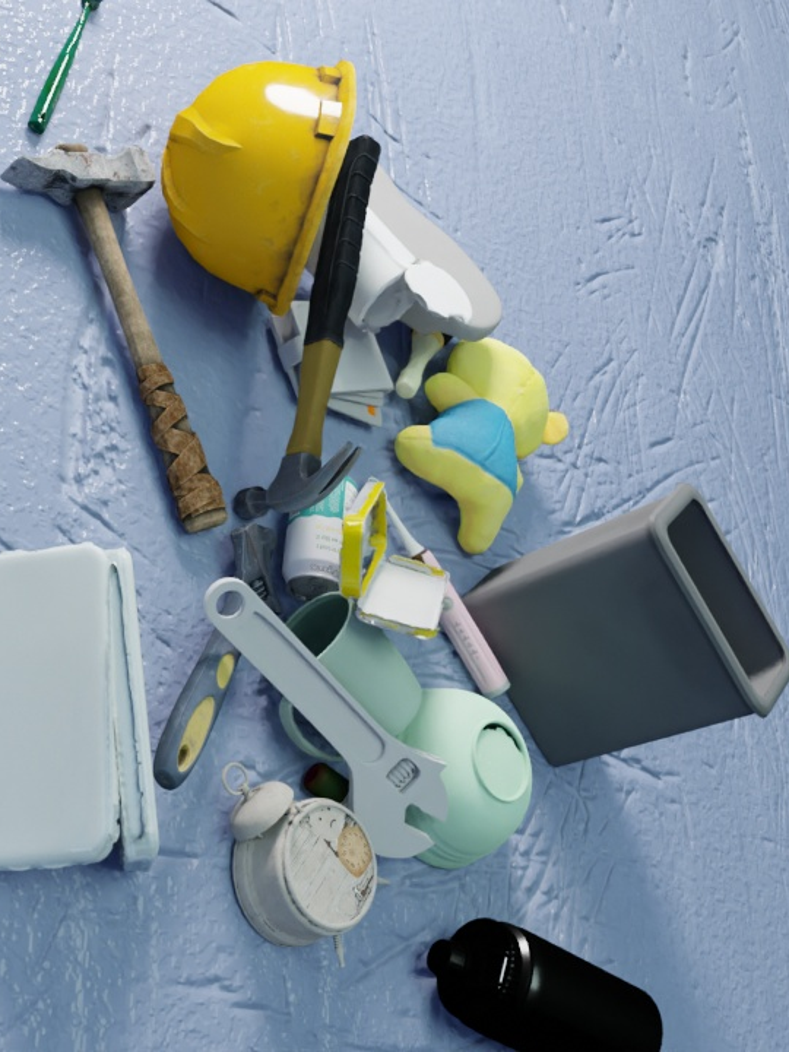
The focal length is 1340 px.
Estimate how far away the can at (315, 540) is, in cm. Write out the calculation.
Edges: (344, 477), (321, 594)
Physical size ~ 9.6 cm
Size in the image = sqrt((344 - 321)**2 + (594 - 477)**2) = 119 px
Distance = focal length * physical size / size in the image = 1340 * 9.6 / 119 = 108.1 cm
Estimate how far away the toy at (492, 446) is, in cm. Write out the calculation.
Edges: (494, 339), (469, 554)
Physical size ~ 20.5 cm
Size in the image = sqrt((494 - 469)**2 + (554 - 339)**2) = 216 px
Distance = focal length * physical size / size in the image = 1340 * 20.5 / 216 = 127.2 cm
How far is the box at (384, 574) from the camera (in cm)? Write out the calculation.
Edges: (346, 510), (433, 637)
Physical size ~ 12.2 cm
Size in the image = sqrt((433 - 346)**2 + (637 - 510)**2) = 154 px
Distance = focal length * physical size / size in the image = 1340 * 12.2 / 154 = 106.2 cm
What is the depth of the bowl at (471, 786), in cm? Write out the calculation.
Edges: (453, 687), (453, 869)
Physical size ~ 14.8 cm
Size in the image = 869 - 687 = 182 px
Distance = focal length * physical size / size in the image = 1340 * 14.8 / 182 = 109.0 cm
